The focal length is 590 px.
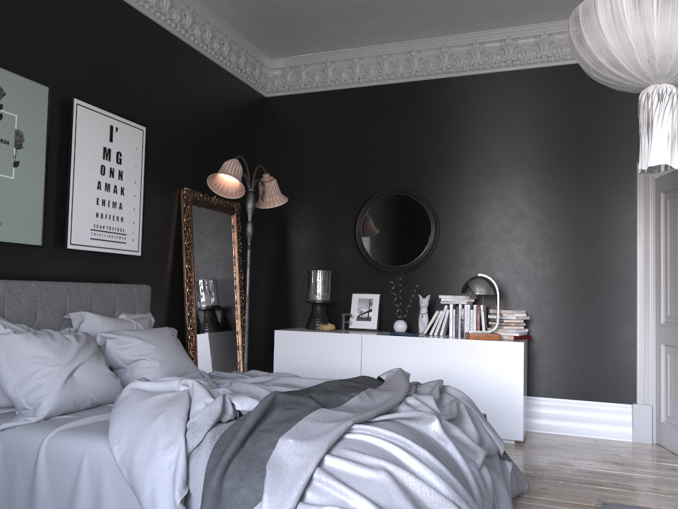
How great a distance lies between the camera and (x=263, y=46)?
20.8 feet

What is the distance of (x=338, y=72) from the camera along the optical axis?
21.2ft

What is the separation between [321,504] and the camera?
2109 mm

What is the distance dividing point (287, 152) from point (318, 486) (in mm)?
5012

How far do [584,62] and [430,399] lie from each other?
1906 mm

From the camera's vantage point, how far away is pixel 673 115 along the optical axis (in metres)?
2.61

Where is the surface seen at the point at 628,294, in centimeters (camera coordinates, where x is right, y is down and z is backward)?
(265, 26, -537)

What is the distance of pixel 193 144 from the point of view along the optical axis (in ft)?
18.0

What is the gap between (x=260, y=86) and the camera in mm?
6632

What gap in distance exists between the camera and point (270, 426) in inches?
98.7

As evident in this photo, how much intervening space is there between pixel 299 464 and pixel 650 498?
275 centimetres

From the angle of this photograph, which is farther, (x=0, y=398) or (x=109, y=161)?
(x=109, y=161)

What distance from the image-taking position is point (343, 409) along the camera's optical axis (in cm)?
282

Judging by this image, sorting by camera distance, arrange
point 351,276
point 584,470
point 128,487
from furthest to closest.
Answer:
1. point 351,276
2. point 584,470
3. point 128,487

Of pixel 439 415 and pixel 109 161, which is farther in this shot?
pixel 109 161

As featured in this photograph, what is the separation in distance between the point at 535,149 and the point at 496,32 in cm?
123

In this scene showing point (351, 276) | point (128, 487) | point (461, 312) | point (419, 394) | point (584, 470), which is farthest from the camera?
point (351, 276)

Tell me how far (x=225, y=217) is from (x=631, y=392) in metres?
4.19

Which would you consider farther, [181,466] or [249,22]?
[249,22]

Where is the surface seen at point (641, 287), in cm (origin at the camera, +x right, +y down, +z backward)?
(273, 19, -531)

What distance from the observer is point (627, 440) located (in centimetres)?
528

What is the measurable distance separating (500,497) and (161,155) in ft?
12.4

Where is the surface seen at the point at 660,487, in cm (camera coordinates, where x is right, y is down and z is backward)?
(219, 150, -400)
